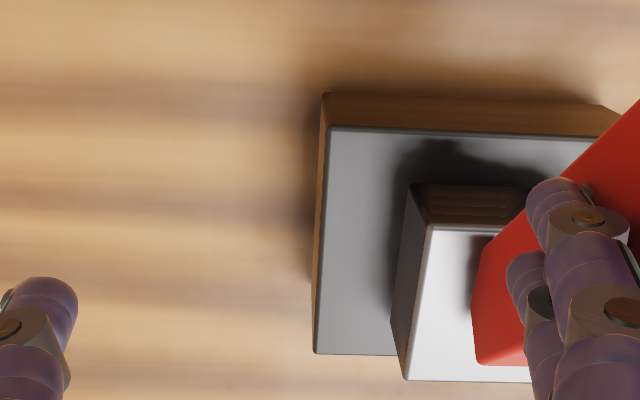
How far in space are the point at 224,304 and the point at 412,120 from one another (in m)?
0.13

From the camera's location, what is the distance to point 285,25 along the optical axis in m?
0.19

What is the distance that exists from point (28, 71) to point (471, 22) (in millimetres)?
163

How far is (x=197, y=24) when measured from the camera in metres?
0.18

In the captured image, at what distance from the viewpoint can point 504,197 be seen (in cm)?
15.6

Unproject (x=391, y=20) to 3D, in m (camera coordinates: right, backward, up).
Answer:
(0.026, -0.186, 0.065)

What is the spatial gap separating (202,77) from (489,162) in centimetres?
10.8

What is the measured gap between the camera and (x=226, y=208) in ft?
0.71

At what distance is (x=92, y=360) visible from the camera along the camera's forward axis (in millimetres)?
250

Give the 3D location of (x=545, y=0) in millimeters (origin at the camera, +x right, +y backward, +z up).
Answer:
(81, -185, 71)

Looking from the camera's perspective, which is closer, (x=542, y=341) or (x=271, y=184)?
(x=542, y=341)

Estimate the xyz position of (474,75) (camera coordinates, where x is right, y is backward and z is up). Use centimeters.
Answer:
(5.8, -19.6, 4.7)

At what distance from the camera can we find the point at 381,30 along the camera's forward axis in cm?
18.8

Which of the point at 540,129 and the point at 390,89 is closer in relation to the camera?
the point at 540,129

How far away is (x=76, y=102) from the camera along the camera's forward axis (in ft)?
0.64

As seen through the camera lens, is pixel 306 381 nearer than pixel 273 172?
No

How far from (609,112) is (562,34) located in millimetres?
33

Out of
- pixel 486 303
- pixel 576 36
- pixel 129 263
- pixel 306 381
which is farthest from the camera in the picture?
pixel 306 381

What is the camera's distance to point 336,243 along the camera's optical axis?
17.3 cm

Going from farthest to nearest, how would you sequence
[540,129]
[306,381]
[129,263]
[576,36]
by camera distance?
[306,381]
[129,263]
[576,36]
[540,129]

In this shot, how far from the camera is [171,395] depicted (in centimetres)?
26.0

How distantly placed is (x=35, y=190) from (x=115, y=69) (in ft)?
0.21

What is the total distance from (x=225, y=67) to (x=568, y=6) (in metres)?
0.13
